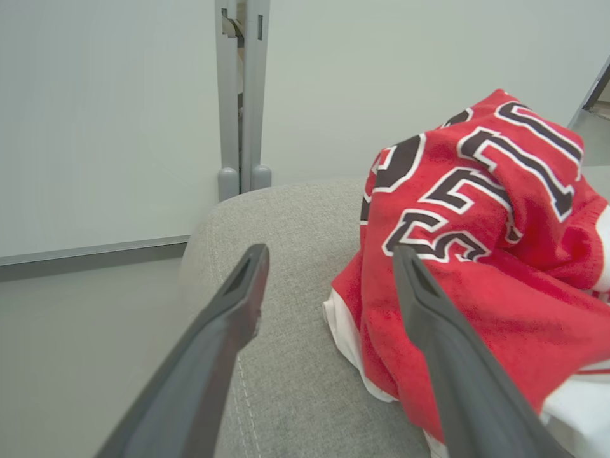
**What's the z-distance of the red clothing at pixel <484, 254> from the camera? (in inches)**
5.8 inches.

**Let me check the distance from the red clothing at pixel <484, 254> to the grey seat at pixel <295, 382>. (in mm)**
140 millimetres.

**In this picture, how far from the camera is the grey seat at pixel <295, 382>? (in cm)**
20.4 centimetres.

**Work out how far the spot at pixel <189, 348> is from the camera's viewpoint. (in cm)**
7.1 centimetres.

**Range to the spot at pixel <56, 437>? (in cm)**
43.7 centimetres.

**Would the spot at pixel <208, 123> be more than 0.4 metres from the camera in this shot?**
Yes.

